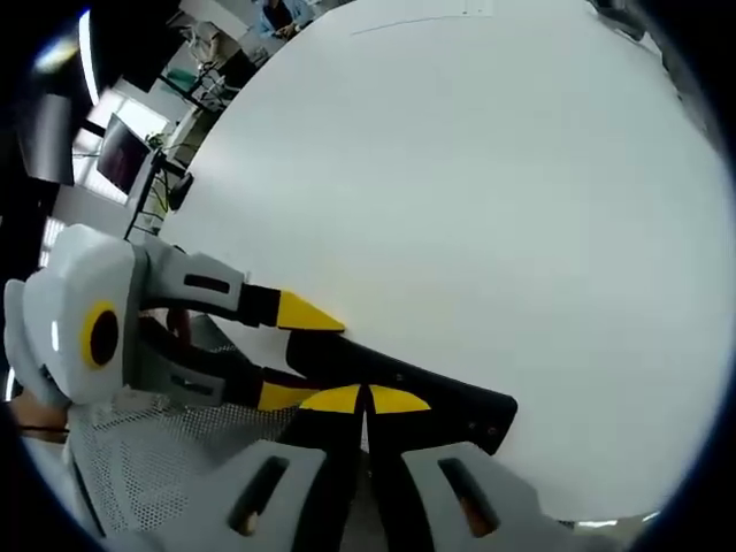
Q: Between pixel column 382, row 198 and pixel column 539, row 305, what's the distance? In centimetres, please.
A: Estimated: 13.0 centimetres.
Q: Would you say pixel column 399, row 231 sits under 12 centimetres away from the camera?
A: no
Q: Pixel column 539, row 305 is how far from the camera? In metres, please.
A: Close to 0.110 metres.
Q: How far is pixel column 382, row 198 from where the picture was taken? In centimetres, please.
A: Its depth is about 17.4 centimetres.
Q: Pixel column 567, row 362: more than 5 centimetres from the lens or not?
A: yes
